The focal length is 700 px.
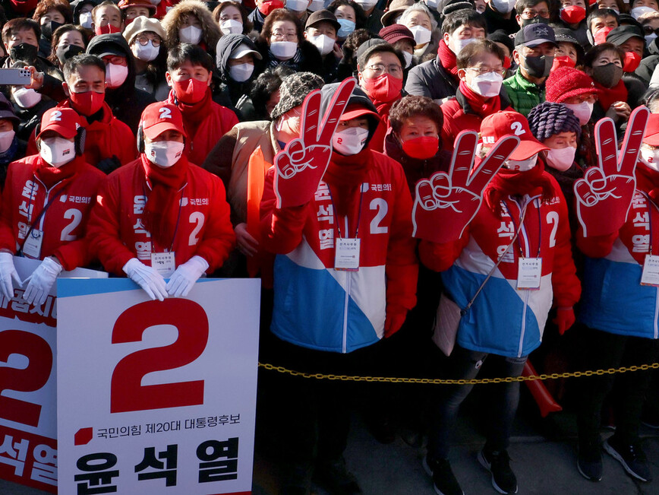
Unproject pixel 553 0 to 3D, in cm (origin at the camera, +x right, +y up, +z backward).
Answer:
(215, 237, -669)

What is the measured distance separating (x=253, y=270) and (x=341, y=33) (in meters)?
4.05

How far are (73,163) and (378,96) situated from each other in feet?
6.11

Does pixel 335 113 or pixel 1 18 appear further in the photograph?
pixel 1 18

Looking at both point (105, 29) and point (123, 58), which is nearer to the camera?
point (123, 58)

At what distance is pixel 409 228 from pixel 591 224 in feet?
3.08

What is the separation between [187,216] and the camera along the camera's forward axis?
11.0 ft

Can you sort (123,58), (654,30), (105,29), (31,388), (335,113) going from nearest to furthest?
(335,113) < (31,388) < (123,58) < (105,29) < (654,30)

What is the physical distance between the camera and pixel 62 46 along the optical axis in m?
5.35

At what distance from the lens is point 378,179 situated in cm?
338

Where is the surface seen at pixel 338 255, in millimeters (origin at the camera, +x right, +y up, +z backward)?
(41, -39, -3305)

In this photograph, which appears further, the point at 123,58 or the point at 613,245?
the point at 123,58

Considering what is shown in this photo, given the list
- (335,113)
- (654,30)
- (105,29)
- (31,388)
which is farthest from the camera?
(654,30)

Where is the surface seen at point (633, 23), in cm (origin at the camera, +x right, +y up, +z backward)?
(286, 210, -652)

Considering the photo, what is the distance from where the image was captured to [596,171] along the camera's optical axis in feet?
11.2

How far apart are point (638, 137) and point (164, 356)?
8.19 feet

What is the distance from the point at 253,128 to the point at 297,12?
13.0 ft

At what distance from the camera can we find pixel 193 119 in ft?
14.2

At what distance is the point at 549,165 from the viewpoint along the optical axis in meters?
3.76

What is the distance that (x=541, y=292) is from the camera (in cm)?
356

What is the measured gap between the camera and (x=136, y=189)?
3344 millimetres

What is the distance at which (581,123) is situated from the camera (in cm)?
425

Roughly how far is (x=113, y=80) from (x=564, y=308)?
3.12 meters
